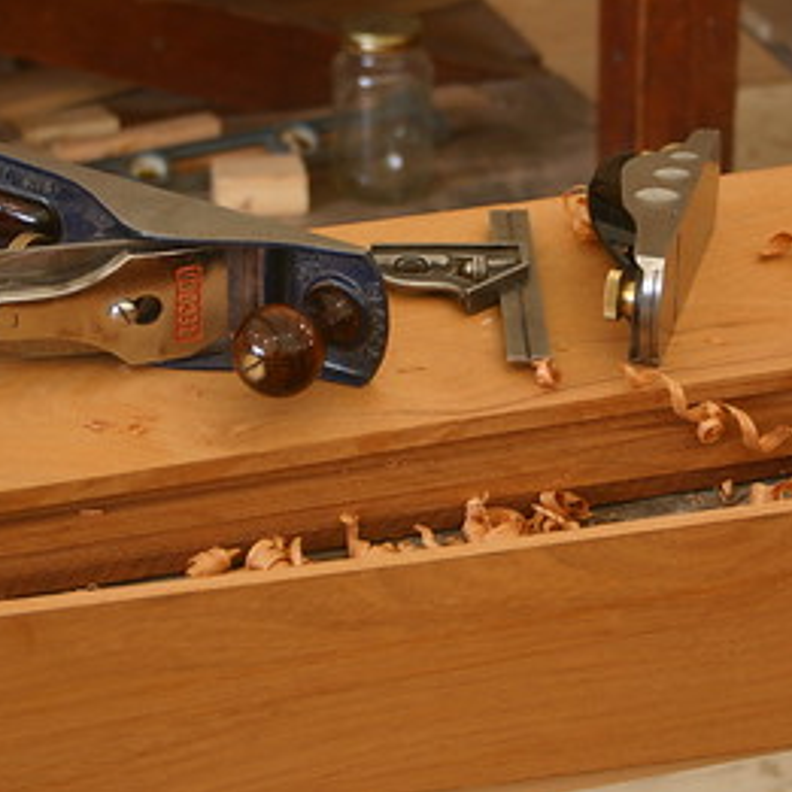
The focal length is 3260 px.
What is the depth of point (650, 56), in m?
2.03
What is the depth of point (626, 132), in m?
2.08
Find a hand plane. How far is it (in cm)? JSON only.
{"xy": [98, 277], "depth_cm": 138.1}
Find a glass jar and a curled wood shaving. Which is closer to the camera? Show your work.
Glass jar: pixel (383, 110), depth ≈ 224.8 cm
Curled wood shaving: pixel (781, 435), depth ≈ 143.7 cm
Depths: 143.7 < 224.8
Closer: curled wood shaving
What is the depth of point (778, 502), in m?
1.40
